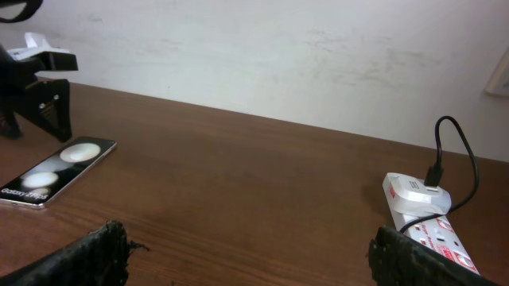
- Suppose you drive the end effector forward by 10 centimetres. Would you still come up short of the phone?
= yes
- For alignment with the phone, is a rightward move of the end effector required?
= no
